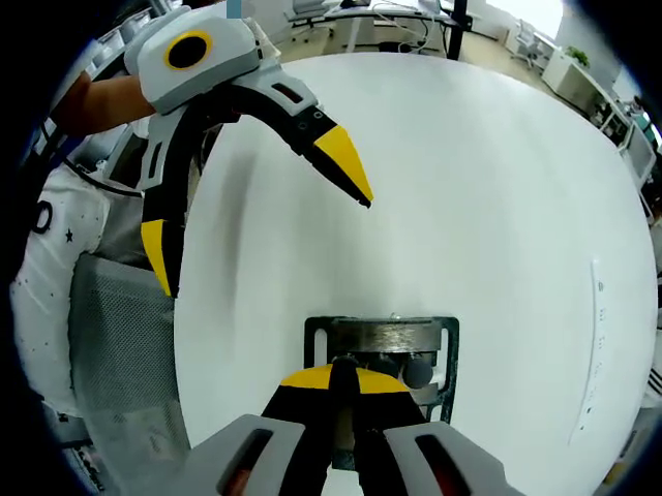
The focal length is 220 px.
the spot at (x=473, y=156) camera range	215 mm
more distant: the spot at (x=478, y=400) or the spot at (x=196, y=392)	The spot at (x=196, y=392)
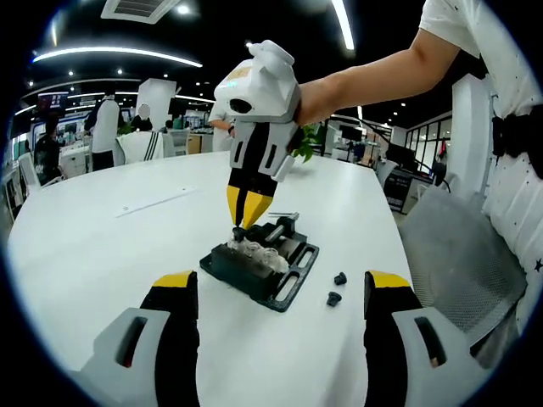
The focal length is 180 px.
the spot at (x=138, y=137) camera range	827 mm
more distant: the spot at (x=266, y=103) or the spot at (x=147, y=214)	The spot at (x=147, y=214)
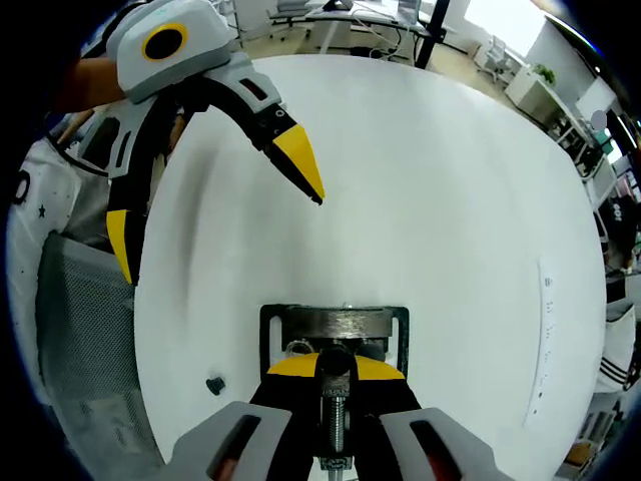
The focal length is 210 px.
the spot at (x=448, y=115) camera range	281 mm
more distant: the spot at (x=400, y=335) or the spot at (x=436, y=195)	The spot at (x=436, y=195)
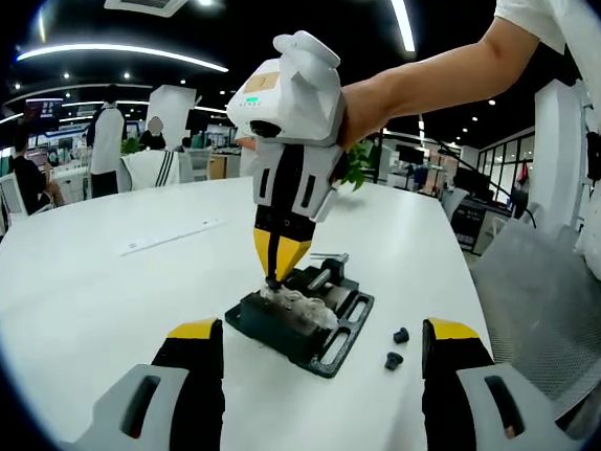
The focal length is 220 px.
the spot at (x=280, y=382) camera range	167 mm
more distant: the spot at (x=195, y=302) or the spot at (x=282, y=312)	The spot at (x=195, y=302)
